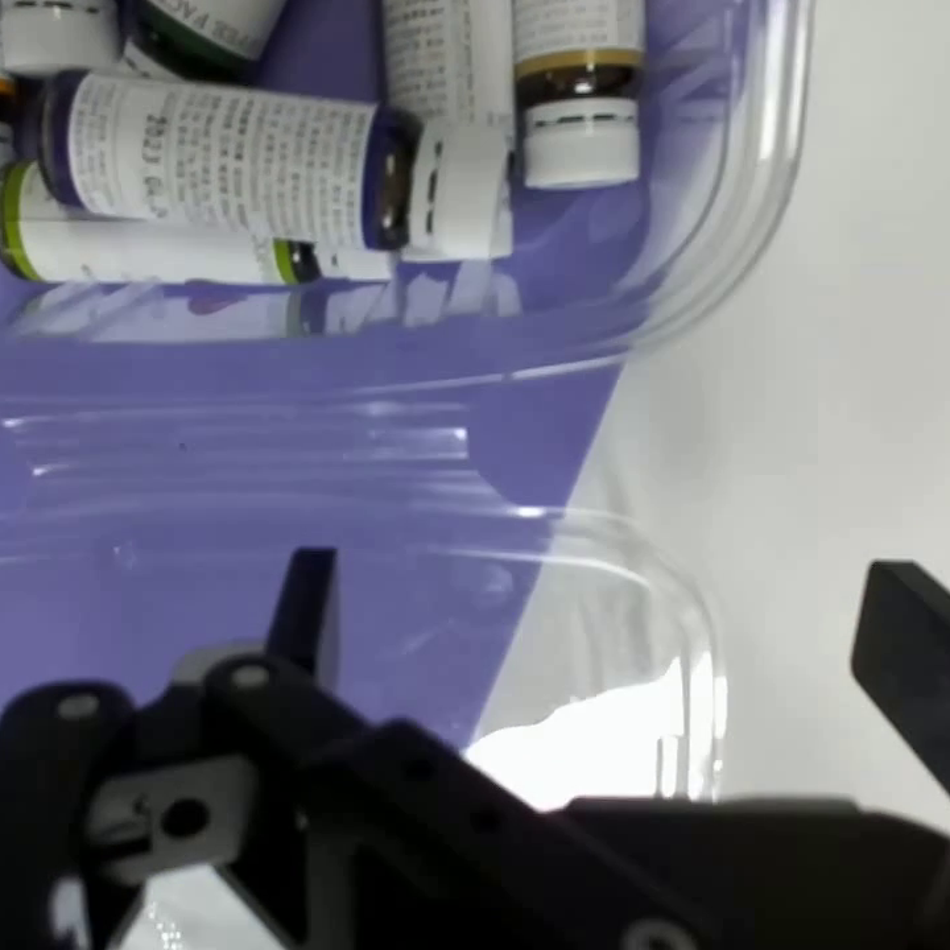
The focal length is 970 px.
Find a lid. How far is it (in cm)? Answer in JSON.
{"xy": [583, 129], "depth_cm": 17.8}
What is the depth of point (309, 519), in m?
0.223
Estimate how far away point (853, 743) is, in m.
0.222
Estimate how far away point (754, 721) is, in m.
0.223
